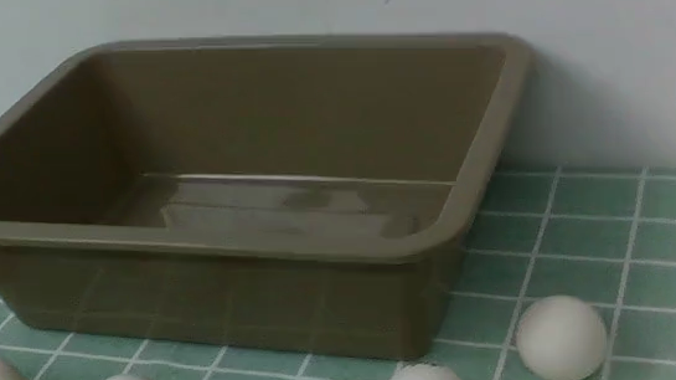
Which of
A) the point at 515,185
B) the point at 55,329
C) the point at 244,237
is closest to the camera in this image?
the point at 244,237

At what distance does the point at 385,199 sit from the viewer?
687 millimetres

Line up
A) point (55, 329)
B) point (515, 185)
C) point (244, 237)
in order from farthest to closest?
point (515, 185)
point (55, 329)
point (244, 237)

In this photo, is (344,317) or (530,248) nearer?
(344,317)

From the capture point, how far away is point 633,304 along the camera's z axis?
57.4 cm

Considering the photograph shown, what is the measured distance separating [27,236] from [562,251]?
286 millimetres

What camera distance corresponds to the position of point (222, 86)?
2.334 ft

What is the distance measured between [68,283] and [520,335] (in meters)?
0.230

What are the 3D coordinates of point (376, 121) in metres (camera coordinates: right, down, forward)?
(0.023, -0.042, 0.694)

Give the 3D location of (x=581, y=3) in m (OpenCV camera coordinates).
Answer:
(0.135, -0.104, 0.643)

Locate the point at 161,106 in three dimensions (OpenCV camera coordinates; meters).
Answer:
(-0.115, -0.055, 0.730)

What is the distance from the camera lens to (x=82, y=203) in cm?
70.9

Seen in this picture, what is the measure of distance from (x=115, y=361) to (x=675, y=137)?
34.5 centimetres

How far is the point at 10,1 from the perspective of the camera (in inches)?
29.89

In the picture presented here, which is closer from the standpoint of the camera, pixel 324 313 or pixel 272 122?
pixel 324 313

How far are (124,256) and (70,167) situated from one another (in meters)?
0.177

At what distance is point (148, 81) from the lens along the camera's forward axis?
28.52 inches

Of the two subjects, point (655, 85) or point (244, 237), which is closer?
point (244, 237)

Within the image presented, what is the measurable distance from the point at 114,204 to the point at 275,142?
117mm

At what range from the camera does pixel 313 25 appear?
700 millimetres

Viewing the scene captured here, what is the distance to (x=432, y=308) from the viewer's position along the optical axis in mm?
536

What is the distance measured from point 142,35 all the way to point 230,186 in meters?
0.117

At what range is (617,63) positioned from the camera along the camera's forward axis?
65.7cm
